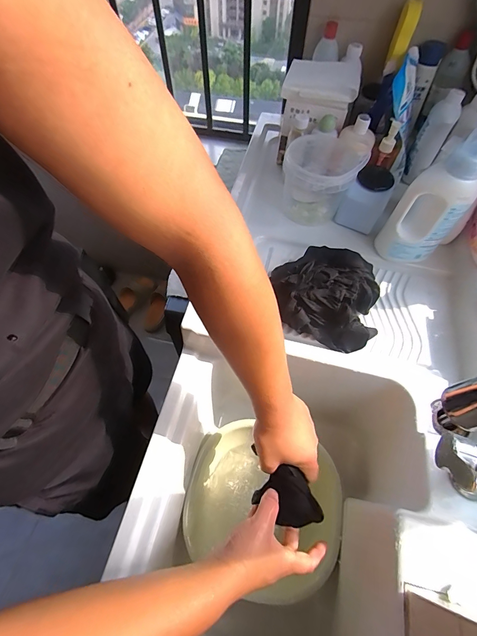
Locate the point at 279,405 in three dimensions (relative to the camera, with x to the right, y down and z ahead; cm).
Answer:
(5.4, 11.4, 41.4)

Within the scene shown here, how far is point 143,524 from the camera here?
475mm

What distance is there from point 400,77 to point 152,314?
53.04 inches

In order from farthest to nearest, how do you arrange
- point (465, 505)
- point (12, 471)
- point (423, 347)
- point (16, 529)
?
1. point (16, 529)
2. point (423, 347)
3. point (465, 505)
4. point (12, 471)

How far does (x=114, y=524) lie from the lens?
141.7 centimetres

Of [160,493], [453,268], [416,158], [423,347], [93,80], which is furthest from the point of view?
[416,158]

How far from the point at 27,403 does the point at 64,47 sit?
0.302 metres

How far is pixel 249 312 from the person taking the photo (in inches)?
12.49

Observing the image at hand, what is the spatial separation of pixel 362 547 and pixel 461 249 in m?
0.572

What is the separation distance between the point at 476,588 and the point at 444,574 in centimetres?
3.4

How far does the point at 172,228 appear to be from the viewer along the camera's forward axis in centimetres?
25.9

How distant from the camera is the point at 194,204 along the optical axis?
0.254 metres

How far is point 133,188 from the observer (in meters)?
0.227

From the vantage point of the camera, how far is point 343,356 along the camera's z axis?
0.539 metres

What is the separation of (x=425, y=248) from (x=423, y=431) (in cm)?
34.2

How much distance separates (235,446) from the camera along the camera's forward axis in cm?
67.1

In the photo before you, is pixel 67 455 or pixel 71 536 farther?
pixel 71 536

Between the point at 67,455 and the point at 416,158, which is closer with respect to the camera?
the point at 67,455

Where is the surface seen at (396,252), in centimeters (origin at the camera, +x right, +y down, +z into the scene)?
(31.6, -13.2, 63.2)

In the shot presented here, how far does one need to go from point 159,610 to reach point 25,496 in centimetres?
27.5

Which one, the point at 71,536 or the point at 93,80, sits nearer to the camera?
the point at 93,80

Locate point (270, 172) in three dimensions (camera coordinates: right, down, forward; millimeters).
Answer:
(83, -377, 823)

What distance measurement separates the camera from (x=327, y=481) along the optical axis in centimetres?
57.5
